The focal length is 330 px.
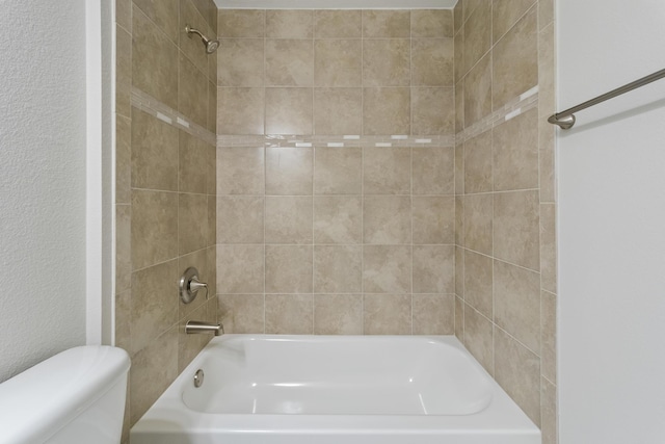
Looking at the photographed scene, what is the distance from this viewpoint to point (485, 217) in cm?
155

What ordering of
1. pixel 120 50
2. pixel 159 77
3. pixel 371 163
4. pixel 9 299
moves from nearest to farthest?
1. pixel 9 299
2. pixel 120 50
3. pixel 159 77
4. pixel 371 163

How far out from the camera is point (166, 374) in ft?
4.48

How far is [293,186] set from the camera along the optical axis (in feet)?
6.51

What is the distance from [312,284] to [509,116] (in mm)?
1330

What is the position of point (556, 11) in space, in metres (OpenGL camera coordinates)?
(0.69, 0.65, -1.02)

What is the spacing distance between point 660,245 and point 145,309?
1482 mm

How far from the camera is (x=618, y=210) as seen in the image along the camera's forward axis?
0.80 m

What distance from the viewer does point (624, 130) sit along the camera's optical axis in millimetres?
778

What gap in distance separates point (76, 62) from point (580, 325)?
5.24 ft

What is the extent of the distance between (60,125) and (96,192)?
199mm

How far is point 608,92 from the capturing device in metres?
0.80

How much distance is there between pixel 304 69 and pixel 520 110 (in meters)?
1.24

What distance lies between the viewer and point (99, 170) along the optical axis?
98 cm

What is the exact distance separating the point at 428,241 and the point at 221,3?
6.10 feet

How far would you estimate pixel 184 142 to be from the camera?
1546 mm

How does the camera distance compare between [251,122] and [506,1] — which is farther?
[251,122]

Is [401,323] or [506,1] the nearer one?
[506,1]

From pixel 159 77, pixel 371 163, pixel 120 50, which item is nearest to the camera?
pixel 120 50

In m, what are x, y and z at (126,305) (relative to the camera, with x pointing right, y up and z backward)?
(-0.67, -0.27, -1.08)

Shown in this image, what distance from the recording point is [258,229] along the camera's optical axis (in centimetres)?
199

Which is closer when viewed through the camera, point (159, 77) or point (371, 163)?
point (159, 77)

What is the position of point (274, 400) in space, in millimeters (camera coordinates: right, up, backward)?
(-318, -986, -1828)
